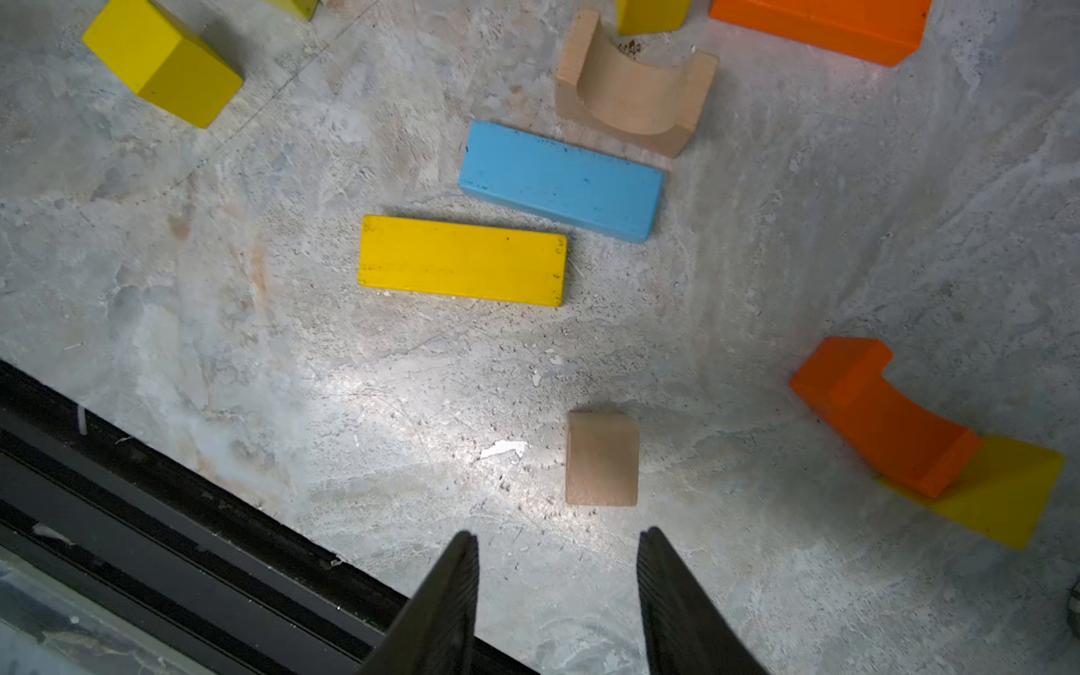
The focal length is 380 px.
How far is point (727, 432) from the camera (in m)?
0.185
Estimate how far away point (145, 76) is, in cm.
15.1
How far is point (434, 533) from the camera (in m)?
0.188
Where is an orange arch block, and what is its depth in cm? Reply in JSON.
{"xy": [883, 415], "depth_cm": 16.3}
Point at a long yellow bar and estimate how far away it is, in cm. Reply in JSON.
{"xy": [462, 259], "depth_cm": 16.9}
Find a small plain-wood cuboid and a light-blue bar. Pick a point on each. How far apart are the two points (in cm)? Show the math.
Small plain-wood cuboid: pixel (601, 459), depth ≈ 15.5 cm
Light-blue bar: pixel (562, 180), depth ≈ 16.6 cm
Difference in the image plane ≈ 11.2 cm
Depth difference = 16.6 - 15.5 = 1.1 cm
Total distance = √(difference in the image plane² + depth difference²) = √(11.2² + 1.1²) = 11.3 cm
